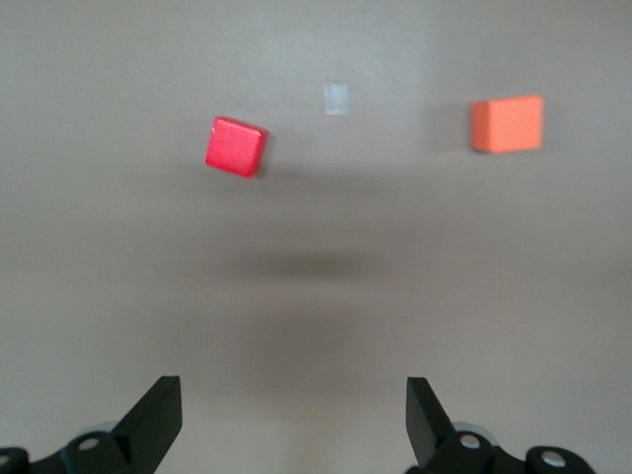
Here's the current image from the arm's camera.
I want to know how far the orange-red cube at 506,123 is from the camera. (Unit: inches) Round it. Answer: About 15in
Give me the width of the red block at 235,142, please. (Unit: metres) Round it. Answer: About 0.05m
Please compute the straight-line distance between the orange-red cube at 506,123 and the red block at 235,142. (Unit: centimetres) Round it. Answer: About 27cm
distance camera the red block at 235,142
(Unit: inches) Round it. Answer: About 15in
